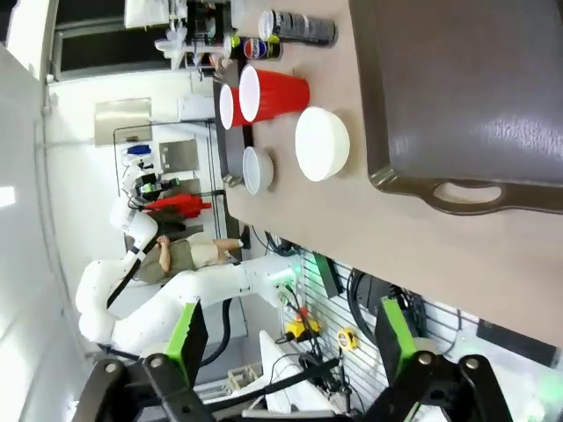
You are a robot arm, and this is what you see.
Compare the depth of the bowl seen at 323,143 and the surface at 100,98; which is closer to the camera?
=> the bowl seen at 323,143
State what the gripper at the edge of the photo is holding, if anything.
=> The gripper is not holding anything.
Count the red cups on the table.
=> There are two red cups.
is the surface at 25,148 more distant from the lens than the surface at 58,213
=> no
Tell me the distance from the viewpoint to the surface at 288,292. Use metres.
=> around 1.01 m
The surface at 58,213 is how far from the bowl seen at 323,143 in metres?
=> around 4.25 m
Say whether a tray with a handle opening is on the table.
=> Yes, there is one.
